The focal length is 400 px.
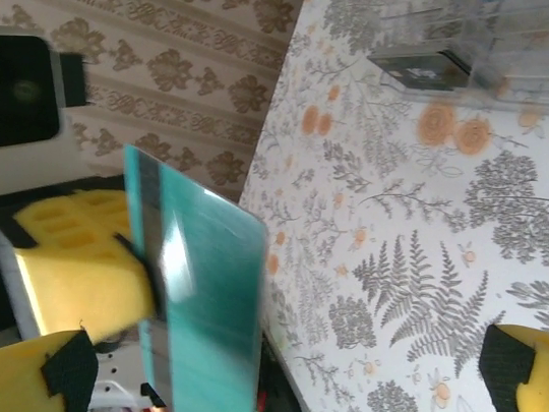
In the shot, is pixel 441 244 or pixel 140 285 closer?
pixel 140 285

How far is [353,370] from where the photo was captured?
0.376 meters

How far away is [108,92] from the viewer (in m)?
0.614

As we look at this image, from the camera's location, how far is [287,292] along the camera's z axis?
1.661 ft

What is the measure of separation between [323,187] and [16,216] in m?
0.366

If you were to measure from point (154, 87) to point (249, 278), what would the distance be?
62.3 centimetres

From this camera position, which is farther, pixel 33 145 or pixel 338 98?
pixel 338 98

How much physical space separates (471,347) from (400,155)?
172mm

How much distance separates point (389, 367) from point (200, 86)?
517 mm

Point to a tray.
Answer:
(485,22)

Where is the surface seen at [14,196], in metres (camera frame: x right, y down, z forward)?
(-0.102, -0.004, 0.158)

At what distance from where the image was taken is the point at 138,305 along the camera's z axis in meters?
0.111

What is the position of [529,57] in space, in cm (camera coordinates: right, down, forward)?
(17.5, -10.2, 26.3)

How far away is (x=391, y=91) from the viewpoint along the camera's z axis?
0.385m

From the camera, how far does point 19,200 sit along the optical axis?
156 millimetres

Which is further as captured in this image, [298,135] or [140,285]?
[298,135]

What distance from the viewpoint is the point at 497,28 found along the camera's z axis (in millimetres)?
287

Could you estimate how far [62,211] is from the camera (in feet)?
0.462
